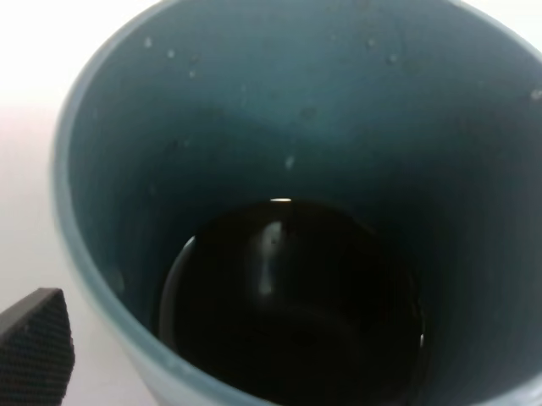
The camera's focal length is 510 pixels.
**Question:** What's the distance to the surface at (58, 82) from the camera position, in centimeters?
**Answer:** 22.8

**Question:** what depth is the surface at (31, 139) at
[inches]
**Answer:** 8.2

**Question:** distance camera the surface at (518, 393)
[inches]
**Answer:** 4.3

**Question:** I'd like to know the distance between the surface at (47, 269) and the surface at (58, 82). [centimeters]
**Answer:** 9.2

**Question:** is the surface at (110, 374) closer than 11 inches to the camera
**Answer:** Yes.

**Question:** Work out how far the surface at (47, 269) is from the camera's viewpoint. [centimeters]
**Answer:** 17.8

